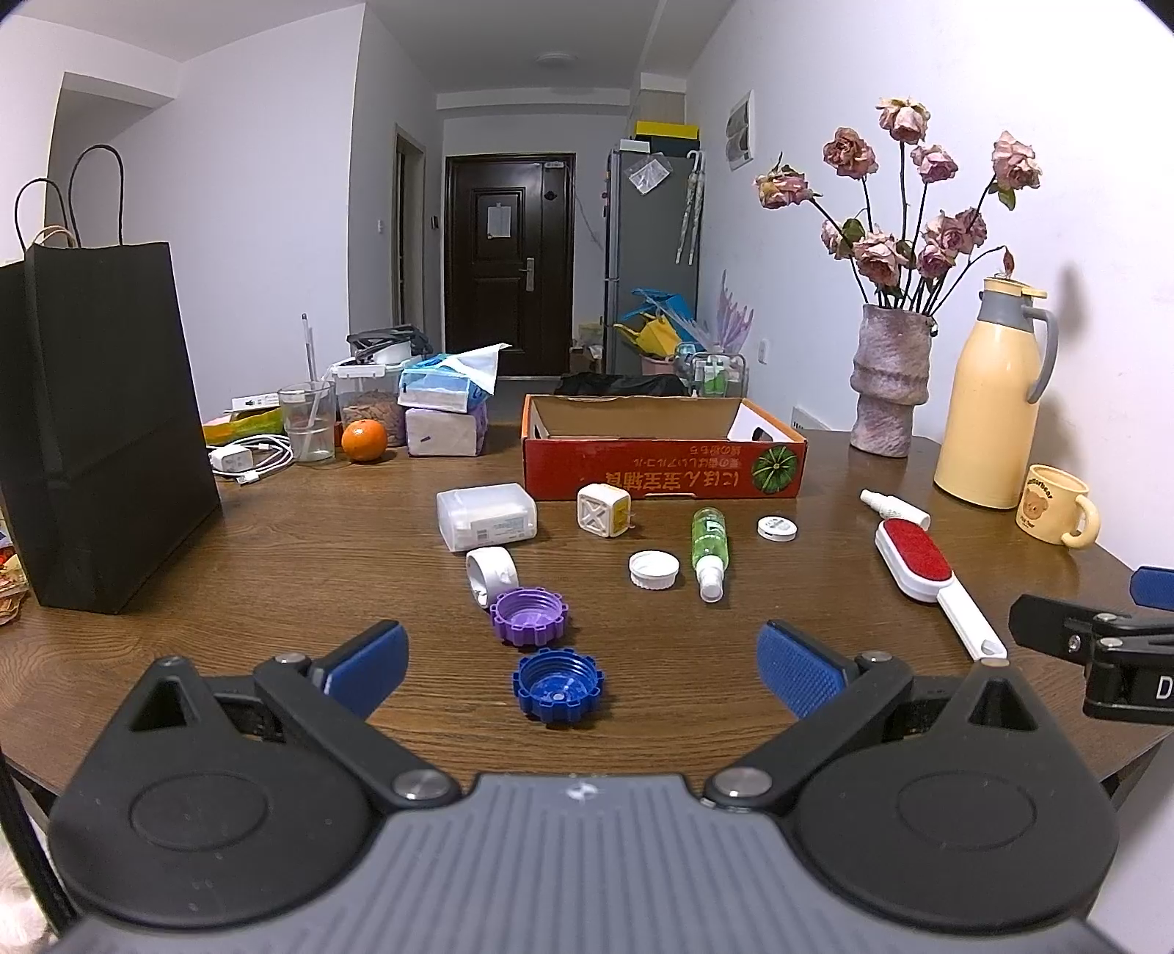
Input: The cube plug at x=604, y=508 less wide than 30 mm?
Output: No
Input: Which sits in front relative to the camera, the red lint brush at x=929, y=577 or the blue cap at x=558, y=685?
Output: The blue cap
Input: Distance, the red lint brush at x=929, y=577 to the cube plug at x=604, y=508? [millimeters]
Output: About 306 mm
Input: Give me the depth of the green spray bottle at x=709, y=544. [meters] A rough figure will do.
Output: About 0.46 m
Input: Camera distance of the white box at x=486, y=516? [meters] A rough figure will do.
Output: About 0.48 m
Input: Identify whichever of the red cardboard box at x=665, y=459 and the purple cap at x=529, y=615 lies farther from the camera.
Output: The red cardboard box
